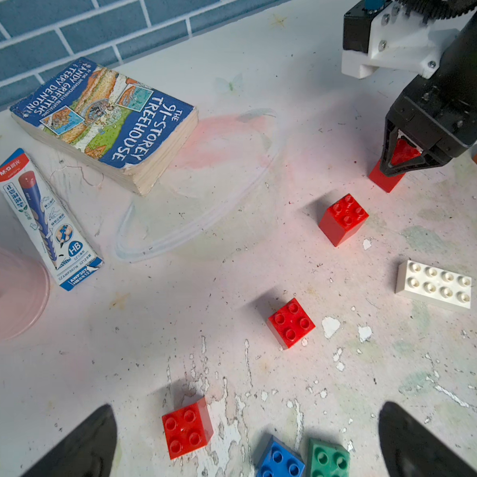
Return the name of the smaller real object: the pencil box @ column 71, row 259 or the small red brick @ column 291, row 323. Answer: the small red brick
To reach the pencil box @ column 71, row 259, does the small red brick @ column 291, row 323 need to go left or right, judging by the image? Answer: left
